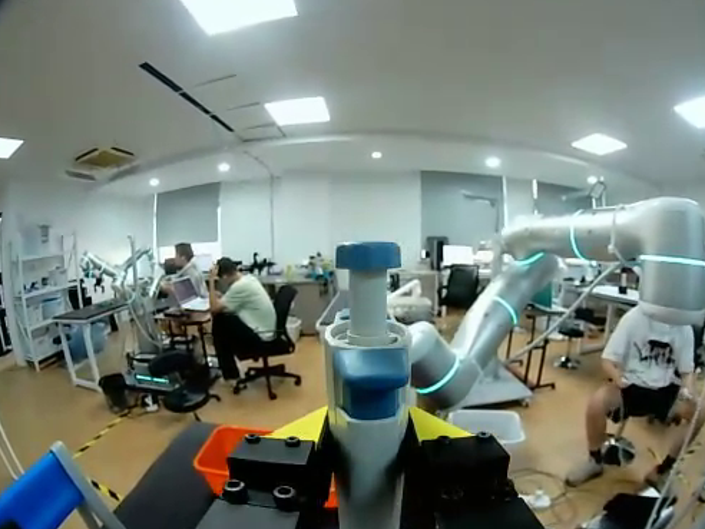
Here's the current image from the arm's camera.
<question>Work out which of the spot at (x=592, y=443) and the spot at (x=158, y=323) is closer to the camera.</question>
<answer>The spot at (x=592, y=443)</answer>
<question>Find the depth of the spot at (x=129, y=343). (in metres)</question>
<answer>3.46 meters</answer>
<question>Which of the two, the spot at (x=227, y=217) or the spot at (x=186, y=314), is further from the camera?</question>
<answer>The spot at (x=227, y=217)</answer>
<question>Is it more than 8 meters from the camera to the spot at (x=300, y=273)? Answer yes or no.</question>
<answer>No</answer>
